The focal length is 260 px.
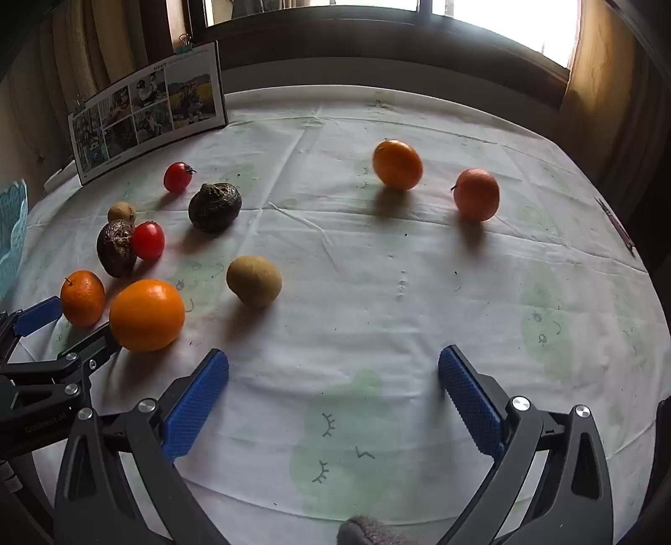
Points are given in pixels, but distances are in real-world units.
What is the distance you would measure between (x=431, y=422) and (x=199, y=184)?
0.251 m

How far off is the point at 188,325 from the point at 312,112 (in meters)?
0.307

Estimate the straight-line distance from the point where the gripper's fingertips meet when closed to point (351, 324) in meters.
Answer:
0.016

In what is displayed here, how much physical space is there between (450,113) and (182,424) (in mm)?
455

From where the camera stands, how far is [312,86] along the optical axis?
1.069 feet

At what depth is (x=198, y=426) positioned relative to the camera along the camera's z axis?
0.239 feet

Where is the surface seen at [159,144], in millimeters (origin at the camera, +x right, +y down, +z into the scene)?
(-258, -196, 280)

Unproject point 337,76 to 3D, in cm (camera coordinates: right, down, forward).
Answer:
(1.2, -51.1, 51.2)

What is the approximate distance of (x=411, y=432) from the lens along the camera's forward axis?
9.1 centimetres

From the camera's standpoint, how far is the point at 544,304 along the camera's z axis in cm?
12.3

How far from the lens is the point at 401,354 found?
4.44 inches

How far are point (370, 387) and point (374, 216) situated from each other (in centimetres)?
11.0

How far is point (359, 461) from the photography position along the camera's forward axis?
3.35 inches

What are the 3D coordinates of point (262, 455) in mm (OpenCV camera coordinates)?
(-30, 76, 87)

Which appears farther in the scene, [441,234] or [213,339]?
[441,234]

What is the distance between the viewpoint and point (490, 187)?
138 millimetres

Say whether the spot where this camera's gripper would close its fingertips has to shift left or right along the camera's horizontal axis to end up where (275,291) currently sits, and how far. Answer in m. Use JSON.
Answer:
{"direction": "left", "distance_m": 0.029}

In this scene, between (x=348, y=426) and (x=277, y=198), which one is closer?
(x=348, y=426)

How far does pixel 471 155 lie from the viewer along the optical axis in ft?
0.762

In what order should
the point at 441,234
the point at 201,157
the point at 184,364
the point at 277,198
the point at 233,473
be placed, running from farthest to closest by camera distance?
1. the point at 201,157
2. the point at 277,198
3. the point at 441,234
4. the point at 184,364
5. the point at 233,473

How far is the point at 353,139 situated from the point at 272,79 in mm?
517

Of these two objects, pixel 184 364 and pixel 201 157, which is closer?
pixel 184 364

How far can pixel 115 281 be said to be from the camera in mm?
141

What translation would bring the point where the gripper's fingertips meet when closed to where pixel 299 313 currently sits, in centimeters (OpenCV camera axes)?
(-1.8, -1.8, -0.2)

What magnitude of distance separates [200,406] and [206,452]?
0.033 meters

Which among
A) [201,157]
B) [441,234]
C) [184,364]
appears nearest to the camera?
[184,364]

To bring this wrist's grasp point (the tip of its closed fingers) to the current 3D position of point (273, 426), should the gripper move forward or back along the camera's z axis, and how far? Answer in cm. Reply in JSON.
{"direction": "back", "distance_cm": 3.4}
